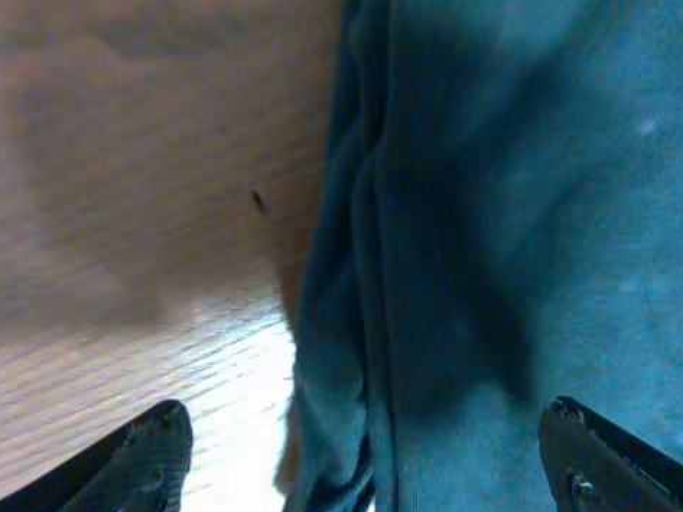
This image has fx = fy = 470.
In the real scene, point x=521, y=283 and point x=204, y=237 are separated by 79 mm, point to point.
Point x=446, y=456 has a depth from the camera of 112 mm.
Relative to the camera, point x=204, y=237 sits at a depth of 117 mm.
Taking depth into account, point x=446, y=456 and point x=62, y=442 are 98 mm apart.
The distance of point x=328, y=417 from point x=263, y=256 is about 43 mm.
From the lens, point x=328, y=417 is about 111 mm away.
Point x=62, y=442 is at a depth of 124 mm.
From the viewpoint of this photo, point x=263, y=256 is 120 mm away.
